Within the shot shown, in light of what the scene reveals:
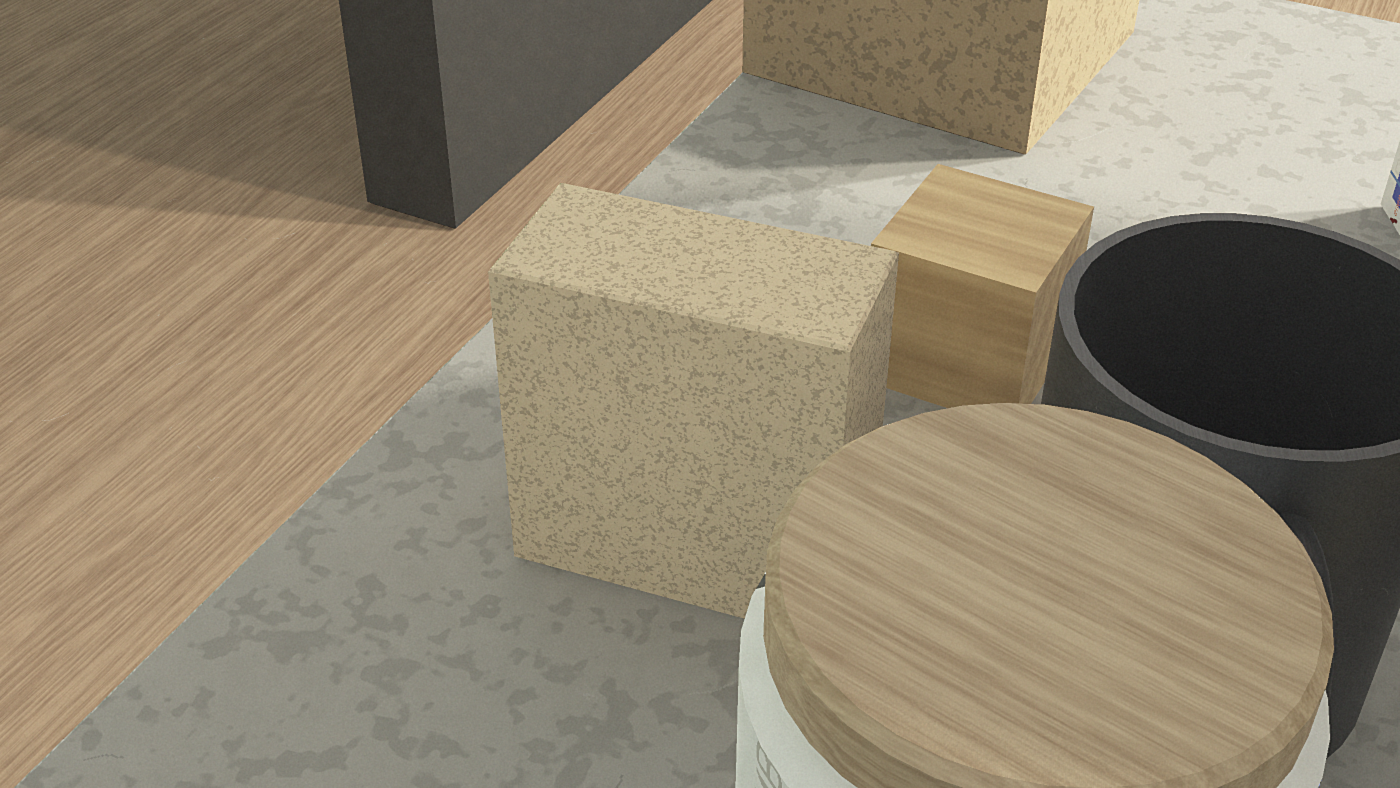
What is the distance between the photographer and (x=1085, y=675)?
23.3cm

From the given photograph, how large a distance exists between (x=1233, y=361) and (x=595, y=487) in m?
0.15

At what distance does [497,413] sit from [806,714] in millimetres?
233

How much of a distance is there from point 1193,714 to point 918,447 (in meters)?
0.06

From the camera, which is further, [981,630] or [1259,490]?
[1259,490]

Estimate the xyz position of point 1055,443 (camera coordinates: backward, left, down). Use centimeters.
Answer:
(-27.1, -5.7, 0.8)

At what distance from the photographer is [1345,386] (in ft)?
1.22

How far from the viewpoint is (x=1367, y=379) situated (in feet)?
1.20

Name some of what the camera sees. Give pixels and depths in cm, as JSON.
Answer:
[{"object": "box", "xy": [677, 385], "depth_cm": 36.0}]

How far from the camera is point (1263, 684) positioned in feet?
0.76

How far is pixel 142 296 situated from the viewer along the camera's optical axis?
1569mm

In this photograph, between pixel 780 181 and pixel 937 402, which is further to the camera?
pixel 780 181

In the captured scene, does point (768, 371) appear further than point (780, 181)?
No

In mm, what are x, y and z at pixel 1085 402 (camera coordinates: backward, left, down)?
(-326, -74, 2)

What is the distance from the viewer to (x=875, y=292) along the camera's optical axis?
13.92 inches

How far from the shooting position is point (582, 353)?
1.196ft

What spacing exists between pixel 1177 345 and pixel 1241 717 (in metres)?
0.17

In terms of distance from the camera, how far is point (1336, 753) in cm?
36.8
